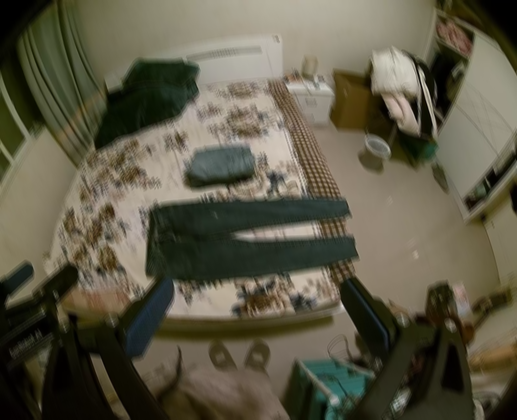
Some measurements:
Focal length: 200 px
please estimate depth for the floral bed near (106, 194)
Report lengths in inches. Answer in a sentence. The floral bed near (106, 194) has a depth from the camera of 33.7 inches.
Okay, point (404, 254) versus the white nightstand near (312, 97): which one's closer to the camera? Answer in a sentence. Of point (404, 254) and the white nightstand near (312, 97), the one in front from the camera's view is point (404, 254).
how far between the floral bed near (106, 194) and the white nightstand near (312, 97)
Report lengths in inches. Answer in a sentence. The real-world distance between the floral bed near (106, 194) and the white nightstand near (312, 97) is approximately 65.4 inches.
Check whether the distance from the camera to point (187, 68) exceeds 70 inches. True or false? False
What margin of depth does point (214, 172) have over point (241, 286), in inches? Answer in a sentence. Taking point (241, 286) as the reference, point (214, 172) is farther away by 6.1 inches.
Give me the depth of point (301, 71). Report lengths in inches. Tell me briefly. Point (301, 71) appears at a camera distance of 56.3 inches.
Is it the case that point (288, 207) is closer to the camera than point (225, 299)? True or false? False
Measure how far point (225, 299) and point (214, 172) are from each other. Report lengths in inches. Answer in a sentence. Measured in 3D, the distance from point (225, 299) to point (214, 172) is 19.6 inches.
